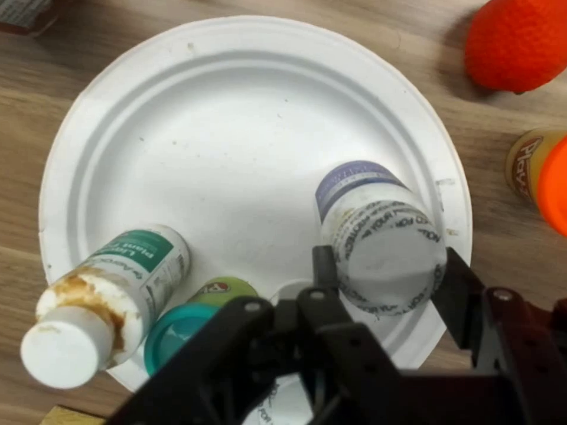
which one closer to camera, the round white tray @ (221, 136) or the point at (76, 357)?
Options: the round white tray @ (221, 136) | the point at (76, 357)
the point at (76, 357)
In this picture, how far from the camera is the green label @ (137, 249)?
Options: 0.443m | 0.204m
0.204m
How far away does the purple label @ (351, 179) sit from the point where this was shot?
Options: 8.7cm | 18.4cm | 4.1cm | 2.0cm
18.4cm
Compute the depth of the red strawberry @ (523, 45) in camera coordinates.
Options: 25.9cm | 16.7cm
16.7cm
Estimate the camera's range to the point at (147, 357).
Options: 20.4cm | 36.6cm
20.4cm
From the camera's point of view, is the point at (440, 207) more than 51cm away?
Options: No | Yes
No
